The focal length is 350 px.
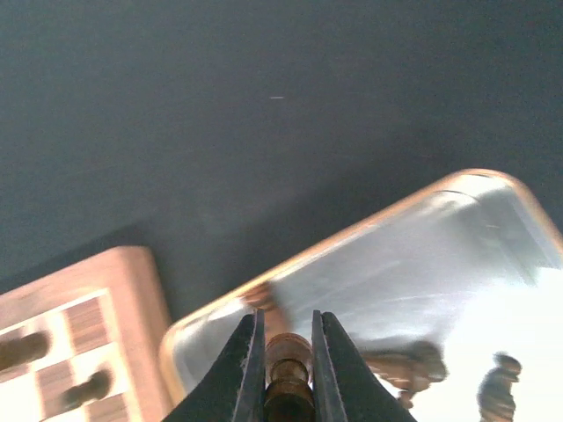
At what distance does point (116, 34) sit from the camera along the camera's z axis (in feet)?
0.883

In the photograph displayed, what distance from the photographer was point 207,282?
22.7 cm

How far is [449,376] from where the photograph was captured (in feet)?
0.614

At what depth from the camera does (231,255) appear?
226mm

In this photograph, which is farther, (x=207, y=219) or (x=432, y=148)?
(x=207, y=219)

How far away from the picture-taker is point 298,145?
22.6 cm

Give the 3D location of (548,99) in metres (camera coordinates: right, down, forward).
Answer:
(0.158, -0.066, 0.198)

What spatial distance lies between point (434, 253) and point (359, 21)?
15.9cm

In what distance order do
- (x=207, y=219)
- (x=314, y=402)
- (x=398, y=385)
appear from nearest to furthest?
(x=314, y=402) < (x=398, y=385) < (x=207, y=219)

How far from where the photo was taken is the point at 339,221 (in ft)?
0.702

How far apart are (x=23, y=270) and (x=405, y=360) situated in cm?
27.5

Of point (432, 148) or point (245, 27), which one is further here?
point (245, 27)

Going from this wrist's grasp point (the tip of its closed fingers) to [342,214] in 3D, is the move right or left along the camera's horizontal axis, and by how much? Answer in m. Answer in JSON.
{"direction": "right", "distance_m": 0.037}

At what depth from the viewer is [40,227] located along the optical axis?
26.0 cm

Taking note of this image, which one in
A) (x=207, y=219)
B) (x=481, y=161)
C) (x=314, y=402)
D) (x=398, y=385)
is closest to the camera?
(x=314, y=402)

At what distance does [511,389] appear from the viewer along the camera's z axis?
17.1cm

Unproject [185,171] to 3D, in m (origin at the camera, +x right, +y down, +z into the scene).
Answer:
(-0.065, -0.028, 0.241)

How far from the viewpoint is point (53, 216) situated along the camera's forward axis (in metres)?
0.259

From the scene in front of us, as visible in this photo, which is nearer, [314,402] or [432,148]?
[314,402]

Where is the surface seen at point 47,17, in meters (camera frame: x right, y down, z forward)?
(-0.194, -0.164, 0.286)

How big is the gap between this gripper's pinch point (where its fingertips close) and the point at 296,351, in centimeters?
0.8

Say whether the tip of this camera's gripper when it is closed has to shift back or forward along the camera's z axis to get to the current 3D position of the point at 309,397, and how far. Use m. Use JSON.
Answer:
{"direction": "back", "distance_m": 0.020}

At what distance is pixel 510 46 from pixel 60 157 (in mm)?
321

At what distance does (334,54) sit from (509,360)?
0.678 ft

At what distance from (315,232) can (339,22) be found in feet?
0.471

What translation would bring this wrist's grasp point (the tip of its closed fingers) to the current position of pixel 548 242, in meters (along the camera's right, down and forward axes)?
(0.109, -0.021, 0.045)

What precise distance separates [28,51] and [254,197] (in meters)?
0.238
